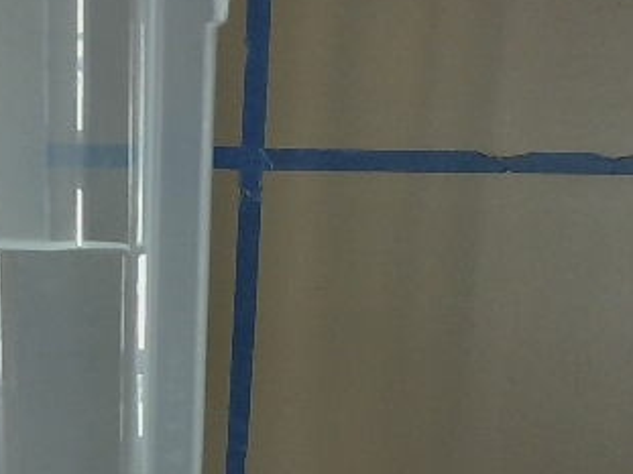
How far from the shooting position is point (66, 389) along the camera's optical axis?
428mm

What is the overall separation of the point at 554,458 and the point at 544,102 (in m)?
0.184

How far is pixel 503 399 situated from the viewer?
0.472 metres

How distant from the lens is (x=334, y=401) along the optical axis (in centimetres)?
45.5

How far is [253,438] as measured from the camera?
454mm

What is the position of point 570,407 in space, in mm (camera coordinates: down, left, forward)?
(84, -125, 481)

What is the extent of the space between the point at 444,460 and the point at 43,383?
0.649ft

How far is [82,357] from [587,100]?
25.4cm

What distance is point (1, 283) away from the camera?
406 millimetres

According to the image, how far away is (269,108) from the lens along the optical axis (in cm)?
40.2

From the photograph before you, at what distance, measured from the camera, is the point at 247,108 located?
0.400 metres

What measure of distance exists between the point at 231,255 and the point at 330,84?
0.287 feet

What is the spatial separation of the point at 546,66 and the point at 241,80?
13.5cm

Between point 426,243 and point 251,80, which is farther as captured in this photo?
point 426,243

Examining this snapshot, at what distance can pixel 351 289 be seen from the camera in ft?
1.436

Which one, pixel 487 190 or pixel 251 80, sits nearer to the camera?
pixel 251 80

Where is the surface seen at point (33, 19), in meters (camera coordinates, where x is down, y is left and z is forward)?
(-0.088, 0.114, 0.372)

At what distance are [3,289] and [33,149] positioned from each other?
65 millimetres

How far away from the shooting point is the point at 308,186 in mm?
417

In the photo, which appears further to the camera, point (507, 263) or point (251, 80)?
point (507, 263)

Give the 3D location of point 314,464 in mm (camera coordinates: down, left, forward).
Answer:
(110, 1, 465)
